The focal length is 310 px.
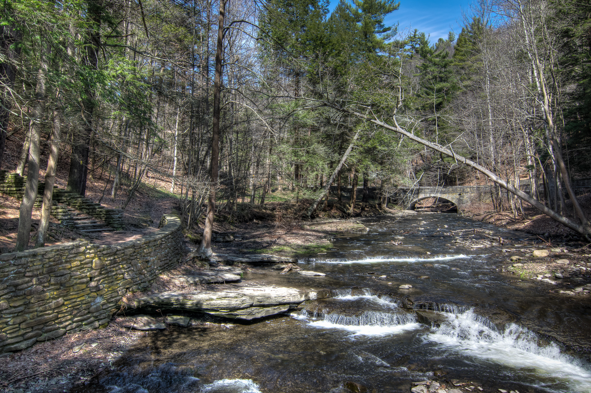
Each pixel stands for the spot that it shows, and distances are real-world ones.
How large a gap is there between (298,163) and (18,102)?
17.3m

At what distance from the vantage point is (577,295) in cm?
854

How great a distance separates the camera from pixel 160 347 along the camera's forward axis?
625 cm

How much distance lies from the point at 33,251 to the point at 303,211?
19244mm

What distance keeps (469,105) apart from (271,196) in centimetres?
1826

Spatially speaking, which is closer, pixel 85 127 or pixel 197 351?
pixel 197 351

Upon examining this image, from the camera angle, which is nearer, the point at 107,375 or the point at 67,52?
the point at 107,375

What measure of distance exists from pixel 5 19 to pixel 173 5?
5925 millimetres

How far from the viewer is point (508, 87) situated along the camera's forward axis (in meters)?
15.0

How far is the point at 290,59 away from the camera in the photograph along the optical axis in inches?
394

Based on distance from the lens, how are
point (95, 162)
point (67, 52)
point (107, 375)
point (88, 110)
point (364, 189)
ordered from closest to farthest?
point (107, 375)
point (67, 52)
point (88, 110)
point (95, 162)
point (364, 189)

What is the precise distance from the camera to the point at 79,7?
6.80 meters

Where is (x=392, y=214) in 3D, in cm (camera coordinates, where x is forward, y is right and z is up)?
(3092, 980, -184)

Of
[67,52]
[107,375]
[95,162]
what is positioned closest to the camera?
[107,375]

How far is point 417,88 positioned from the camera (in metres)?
9.95

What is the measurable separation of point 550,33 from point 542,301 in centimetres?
1229

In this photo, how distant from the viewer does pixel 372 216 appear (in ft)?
96.9

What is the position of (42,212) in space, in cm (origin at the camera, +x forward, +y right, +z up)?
(688, -567, -35)

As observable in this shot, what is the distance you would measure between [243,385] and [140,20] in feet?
40.3

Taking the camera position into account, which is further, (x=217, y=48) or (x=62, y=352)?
(x=217, y=48)

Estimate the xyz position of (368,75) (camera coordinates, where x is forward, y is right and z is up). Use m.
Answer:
(15.53, 3.70, 6.13)

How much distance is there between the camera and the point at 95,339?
6254mm

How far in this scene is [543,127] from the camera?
1596cm
